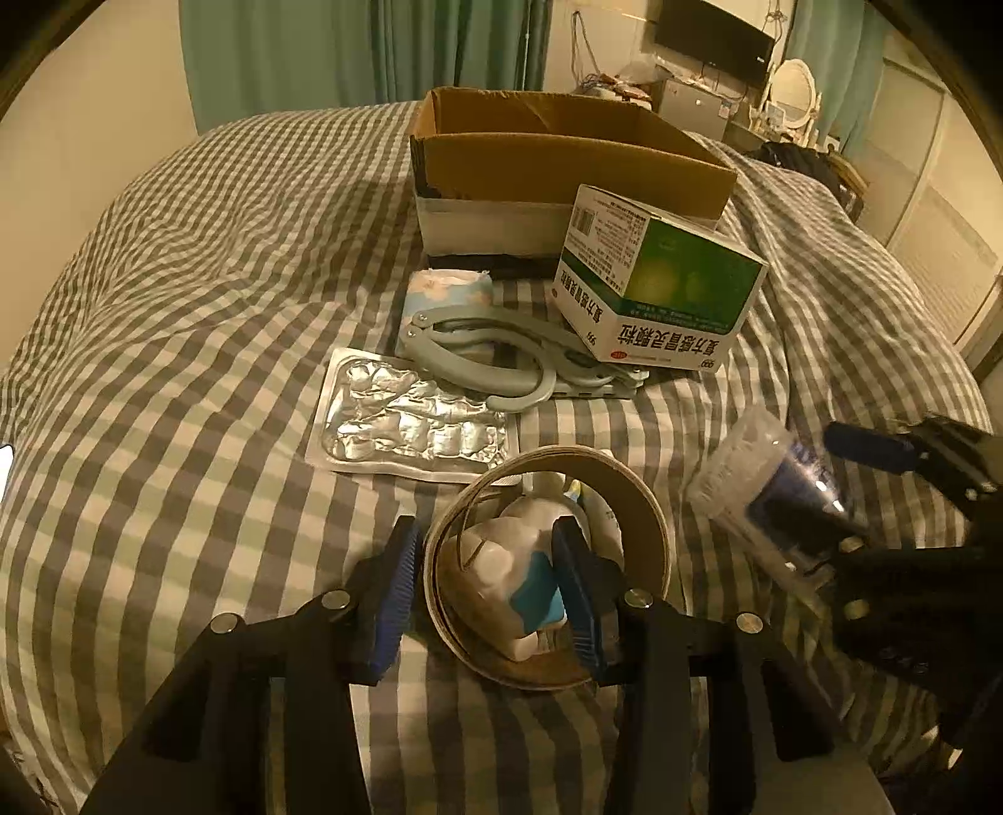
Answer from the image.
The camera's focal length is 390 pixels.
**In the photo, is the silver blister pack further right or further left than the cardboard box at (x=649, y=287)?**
left

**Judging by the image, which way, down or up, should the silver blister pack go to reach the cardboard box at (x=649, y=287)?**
up

